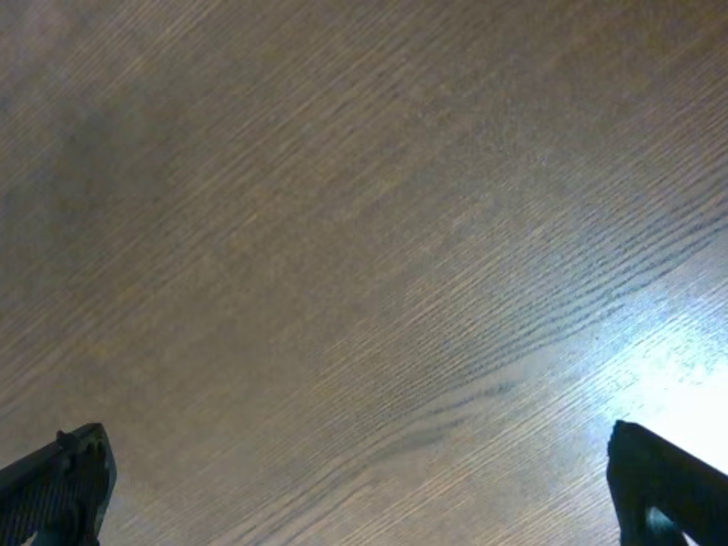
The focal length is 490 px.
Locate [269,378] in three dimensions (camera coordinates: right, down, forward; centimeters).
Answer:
(-5.6, 6.3, 29.1)

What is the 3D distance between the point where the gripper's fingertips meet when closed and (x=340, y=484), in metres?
0.221

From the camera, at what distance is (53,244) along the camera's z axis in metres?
0.289

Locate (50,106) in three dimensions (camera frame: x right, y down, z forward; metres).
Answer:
(-0.184, -0.098, 0.281)

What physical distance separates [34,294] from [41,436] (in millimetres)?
89

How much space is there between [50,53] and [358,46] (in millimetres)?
180

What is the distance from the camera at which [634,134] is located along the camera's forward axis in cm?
27.0

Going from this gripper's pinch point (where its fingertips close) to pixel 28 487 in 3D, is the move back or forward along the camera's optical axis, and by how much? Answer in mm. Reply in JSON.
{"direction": "back", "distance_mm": 25}

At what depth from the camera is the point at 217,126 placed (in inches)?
10.96

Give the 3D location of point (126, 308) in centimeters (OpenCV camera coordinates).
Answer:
(-14.3, 2.1, 29.0)

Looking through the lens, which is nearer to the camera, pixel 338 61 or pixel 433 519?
pixel 338 61

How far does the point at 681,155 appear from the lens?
10.64 inches

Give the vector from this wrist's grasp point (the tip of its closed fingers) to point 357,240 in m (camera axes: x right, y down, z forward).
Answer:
(-0.001, -0.053, 0.187)

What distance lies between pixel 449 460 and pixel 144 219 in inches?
9.01

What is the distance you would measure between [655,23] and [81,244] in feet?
1.135

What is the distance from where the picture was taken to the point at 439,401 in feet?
0.946

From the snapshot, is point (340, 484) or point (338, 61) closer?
point (338, 61)

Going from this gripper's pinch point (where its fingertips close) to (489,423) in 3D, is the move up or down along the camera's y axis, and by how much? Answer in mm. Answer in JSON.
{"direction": "down", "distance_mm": 53}

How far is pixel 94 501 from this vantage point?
0.289 ft

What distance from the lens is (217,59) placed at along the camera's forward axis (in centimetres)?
27.5

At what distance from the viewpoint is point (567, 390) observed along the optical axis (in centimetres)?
28.5

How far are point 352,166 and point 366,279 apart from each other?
65mm

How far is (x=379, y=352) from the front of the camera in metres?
0.287

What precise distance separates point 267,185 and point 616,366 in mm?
224
